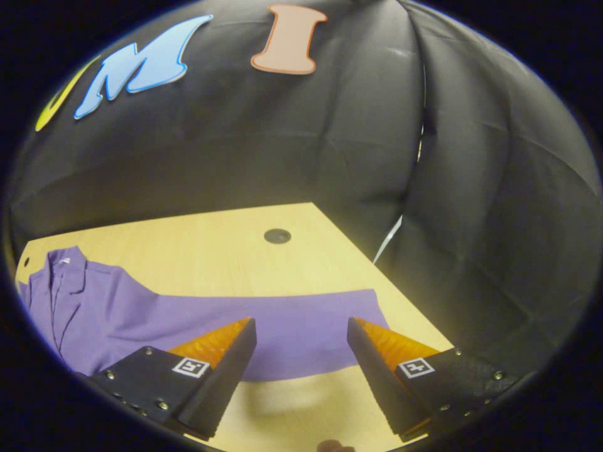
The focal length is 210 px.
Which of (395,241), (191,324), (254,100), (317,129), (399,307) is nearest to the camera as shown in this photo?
(191,324)

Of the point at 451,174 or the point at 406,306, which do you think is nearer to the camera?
the point at 406,306

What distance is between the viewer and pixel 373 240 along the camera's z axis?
0.61m

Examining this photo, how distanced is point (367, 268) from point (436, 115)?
1.500 ft

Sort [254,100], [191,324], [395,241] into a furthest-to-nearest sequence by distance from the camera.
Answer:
[395,241] > [254,100] > [191,324]

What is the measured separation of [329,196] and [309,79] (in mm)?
359

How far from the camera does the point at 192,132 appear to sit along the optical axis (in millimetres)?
346

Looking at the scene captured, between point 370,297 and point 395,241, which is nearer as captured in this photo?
point 370,297

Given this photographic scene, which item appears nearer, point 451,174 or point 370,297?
point 370,297

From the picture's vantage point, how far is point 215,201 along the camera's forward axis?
468 millimetres

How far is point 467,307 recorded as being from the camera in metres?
0.33

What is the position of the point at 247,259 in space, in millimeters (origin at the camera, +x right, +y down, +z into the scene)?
(-87, 61, 313)

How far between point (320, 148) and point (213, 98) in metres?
0.29

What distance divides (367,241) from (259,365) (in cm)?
52.9

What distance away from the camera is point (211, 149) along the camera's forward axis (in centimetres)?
38.8

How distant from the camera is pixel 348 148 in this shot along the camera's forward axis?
465 mm

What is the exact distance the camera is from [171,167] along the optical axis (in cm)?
37.2

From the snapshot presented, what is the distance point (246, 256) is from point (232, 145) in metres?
0.28

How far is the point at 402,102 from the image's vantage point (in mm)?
378

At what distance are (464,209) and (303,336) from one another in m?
0.44

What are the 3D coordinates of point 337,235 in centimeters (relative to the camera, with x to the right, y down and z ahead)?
(7.2, 2.2, 39.8)

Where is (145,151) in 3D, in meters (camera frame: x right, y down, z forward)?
(-0.348, -0.190, 0.317)

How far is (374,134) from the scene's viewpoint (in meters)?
0.44
